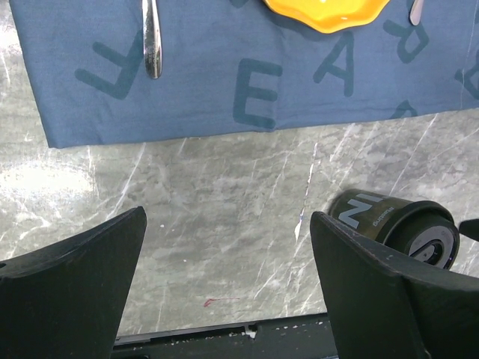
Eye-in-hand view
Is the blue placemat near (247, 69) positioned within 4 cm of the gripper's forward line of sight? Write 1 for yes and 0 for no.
1

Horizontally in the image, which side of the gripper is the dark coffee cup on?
Right.

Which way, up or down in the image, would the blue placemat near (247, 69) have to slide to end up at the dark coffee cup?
Down.

